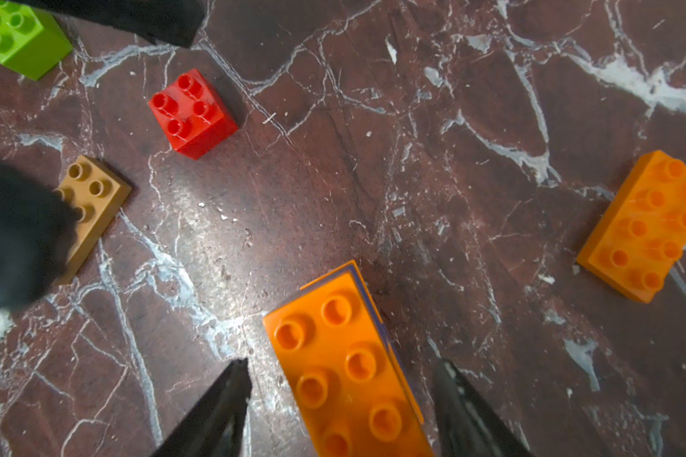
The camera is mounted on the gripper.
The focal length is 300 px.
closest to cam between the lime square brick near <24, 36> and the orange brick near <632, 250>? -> Should be the orange brick.
